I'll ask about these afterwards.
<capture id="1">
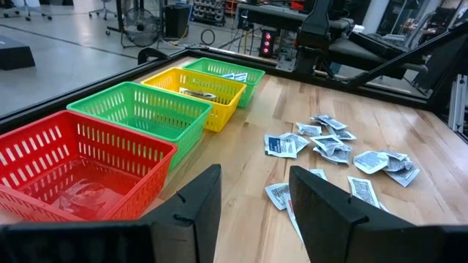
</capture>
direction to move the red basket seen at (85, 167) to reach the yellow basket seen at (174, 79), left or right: right
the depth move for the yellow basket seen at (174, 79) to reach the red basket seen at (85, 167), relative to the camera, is closer
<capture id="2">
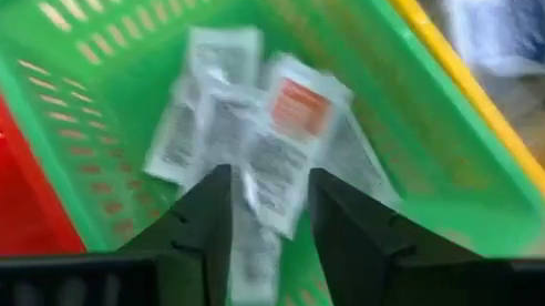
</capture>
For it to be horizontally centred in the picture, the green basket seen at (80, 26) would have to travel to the right.
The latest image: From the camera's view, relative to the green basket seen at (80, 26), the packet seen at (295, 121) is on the right.
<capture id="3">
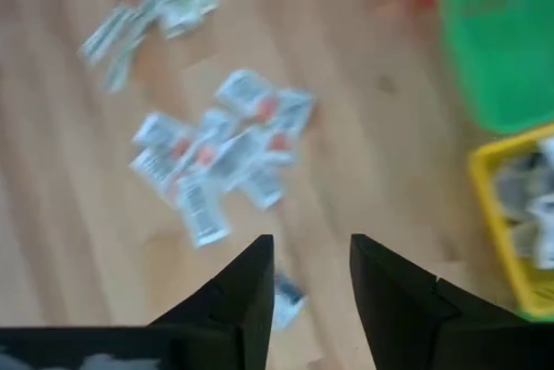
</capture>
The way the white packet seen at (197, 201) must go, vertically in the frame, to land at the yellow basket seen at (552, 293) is down.
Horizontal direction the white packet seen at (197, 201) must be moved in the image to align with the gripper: right.
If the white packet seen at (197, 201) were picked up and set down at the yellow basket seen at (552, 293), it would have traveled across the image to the right.
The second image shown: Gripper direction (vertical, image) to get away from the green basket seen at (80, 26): down.
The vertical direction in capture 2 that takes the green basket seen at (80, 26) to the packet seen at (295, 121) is down.
